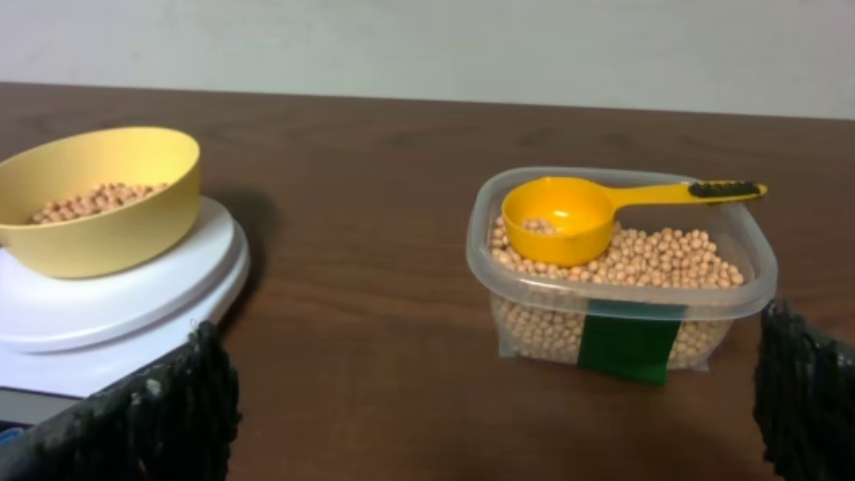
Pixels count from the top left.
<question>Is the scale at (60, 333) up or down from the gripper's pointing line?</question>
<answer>down</answer>
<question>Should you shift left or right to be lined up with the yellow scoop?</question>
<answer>right</answer>
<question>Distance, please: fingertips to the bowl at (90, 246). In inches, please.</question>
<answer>about 10.8 inches</answer>
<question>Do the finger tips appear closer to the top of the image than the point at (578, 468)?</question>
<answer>yes</answer>
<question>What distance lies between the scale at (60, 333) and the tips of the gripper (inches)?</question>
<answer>about 10.8 inches</answer>
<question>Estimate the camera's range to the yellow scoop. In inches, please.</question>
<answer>about 12.7 inches</answer>
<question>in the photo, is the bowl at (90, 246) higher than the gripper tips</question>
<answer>yes</answer>
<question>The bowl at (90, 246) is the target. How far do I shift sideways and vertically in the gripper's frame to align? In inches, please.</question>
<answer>left 8.2 inches / down 2.8 inches</answer>
